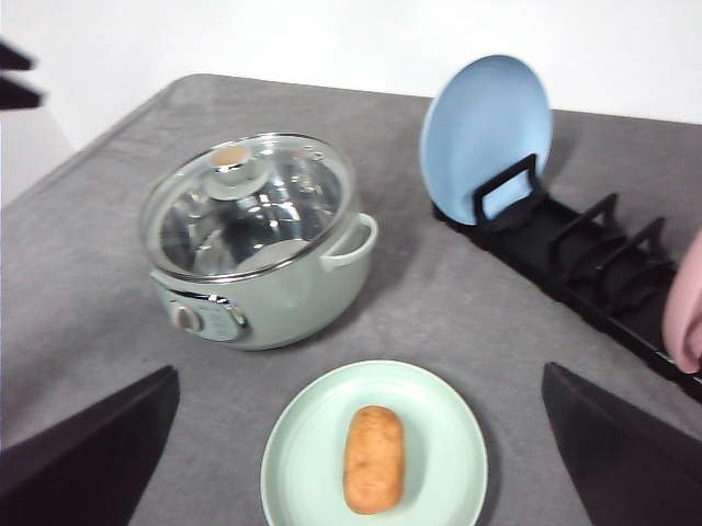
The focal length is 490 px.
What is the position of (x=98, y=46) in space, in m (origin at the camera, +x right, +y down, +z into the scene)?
(-0.636, -0.523, 1.209)

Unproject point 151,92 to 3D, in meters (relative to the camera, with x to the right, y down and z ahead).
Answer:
(-0.521, -0.423, 1.245)

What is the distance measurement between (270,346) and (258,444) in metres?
0.100

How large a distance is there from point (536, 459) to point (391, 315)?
21.4 cm

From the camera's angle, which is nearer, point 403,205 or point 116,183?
point 403,205

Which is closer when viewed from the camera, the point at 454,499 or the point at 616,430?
the point at 616,430

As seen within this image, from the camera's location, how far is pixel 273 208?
0.649 meters

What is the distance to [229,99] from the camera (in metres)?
1.012

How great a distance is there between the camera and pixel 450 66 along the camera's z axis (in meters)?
0.846

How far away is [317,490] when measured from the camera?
0.450m

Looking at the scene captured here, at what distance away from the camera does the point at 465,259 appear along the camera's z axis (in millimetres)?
619

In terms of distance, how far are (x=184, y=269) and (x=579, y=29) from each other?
63.8 cm

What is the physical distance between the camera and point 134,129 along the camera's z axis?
983mm

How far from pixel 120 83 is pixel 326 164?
962 millimetres

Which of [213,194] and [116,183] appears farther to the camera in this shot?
[116,183]

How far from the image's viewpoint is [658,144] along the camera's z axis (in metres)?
0.708

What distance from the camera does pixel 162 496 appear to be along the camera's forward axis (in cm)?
47.2

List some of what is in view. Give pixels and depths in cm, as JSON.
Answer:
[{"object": "potato", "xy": [373, 458], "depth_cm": 41.5}, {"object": "lidded steamer", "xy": [264, 287], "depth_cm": 47.5}, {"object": "green plate", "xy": [302, 466], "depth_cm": 46.5}]
